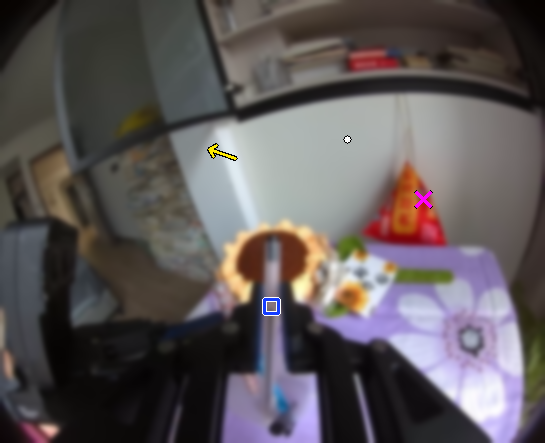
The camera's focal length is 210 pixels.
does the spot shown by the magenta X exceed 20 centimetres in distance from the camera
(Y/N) Y
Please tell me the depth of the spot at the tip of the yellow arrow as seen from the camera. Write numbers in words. sixty-three centimetres
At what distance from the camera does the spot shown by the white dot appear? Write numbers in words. fifty centimetres
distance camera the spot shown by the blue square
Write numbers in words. eleven centimetres
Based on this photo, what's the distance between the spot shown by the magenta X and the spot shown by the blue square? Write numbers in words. forty-five centimetres
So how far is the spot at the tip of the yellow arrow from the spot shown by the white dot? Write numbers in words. forty-three centimetres
